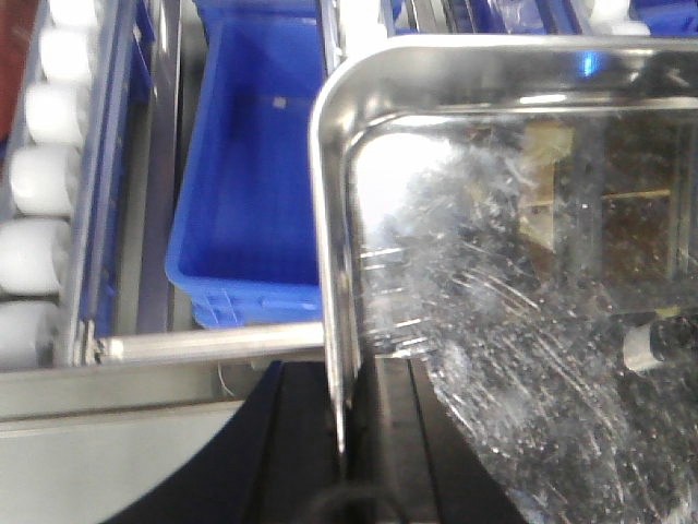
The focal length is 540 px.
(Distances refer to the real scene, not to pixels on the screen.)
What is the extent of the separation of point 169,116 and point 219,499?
2.501 feet

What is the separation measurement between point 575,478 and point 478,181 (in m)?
0.085

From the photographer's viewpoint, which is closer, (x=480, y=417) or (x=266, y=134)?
(x=480, y=417)

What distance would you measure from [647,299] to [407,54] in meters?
0.112

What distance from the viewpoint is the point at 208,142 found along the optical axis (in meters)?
0.658

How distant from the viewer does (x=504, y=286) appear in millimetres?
151

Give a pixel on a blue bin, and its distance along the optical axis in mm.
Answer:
[251,185], 809 mm

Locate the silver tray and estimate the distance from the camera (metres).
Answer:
(524, 274), 0.154 metres

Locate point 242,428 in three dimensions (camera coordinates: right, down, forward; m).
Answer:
(-0.016, 0.032, 0.089)

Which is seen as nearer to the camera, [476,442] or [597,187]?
[476,442]

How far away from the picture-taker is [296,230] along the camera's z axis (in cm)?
78.6

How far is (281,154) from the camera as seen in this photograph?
840 mm

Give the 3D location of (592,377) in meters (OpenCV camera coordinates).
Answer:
(0.074, 0.040, 0.156)

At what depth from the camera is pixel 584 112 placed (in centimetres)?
18.6

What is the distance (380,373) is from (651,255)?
0.126 metres

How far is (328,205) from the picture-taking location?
15.4cm

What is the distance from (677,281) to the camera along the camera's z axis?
0.621 feet

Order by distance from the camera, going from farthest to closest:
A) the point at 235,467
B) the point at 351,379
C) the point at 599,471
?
the point at 599,471, the point at 351,379, the point at 235,467

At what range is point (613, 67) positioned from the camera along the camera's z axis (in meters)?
0.180
